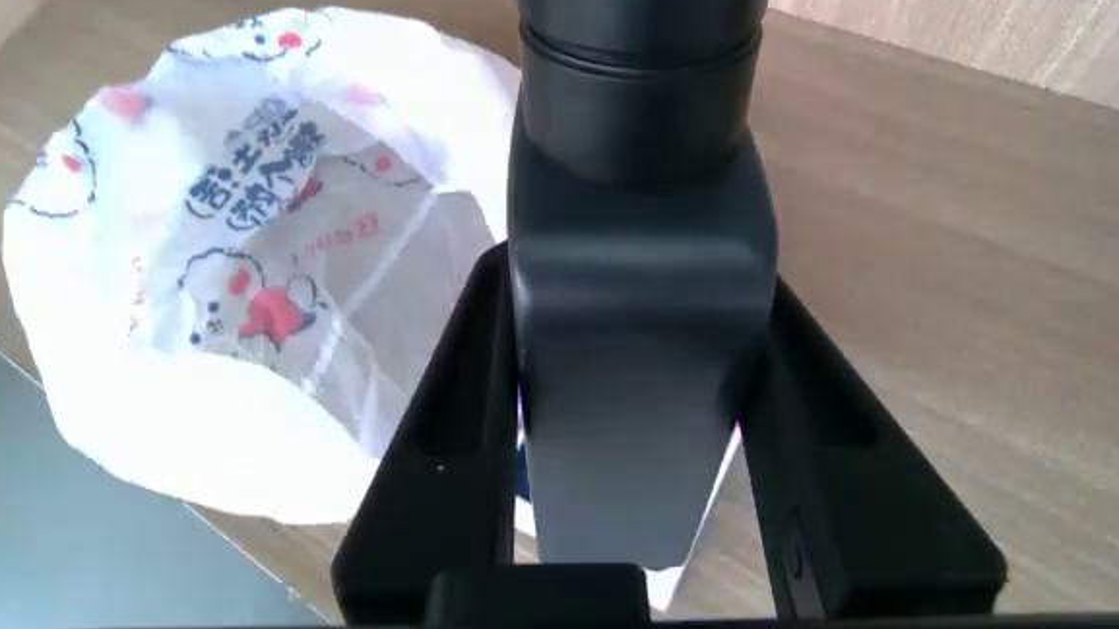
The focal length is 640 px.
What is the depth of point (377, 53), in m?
0.387
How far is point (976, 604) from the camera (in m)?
0.066
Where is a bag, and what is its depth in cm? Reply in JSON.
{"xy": [256, 210], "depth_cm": 42.1}
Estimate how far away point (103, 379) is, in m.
0.249
